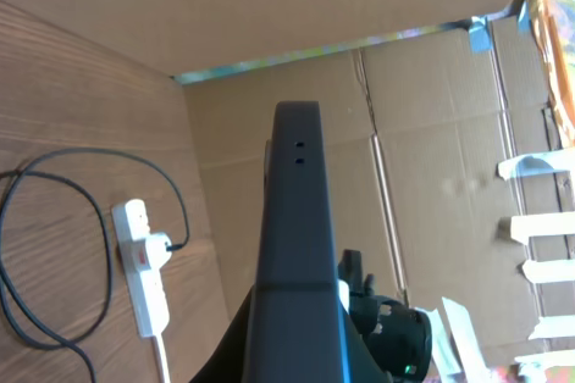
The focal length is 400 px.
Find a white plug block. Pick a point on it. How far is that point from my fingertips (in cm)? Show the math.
Where the fingertips would meet: at (296, 304), depth ≈ 9.5 cm
White plug block: at (143, 244), depth ≈ 57.1 cm
Ahead = object depth − fingertip depth = 57.1 − 9.5 = 47.6 cm
Right of the fingertips ≈ -22.5 cm
Down from the fingertips ≈ 8.2 cm
Straight-line distance = √(ahead² + right² + down²) = √(47.6² + (-22.5)² + 8.2²) = 53.3 cm
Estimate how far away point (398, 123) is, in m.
0.923
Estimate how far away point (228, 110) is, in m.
0.967
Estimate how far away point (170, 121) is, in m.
0.864
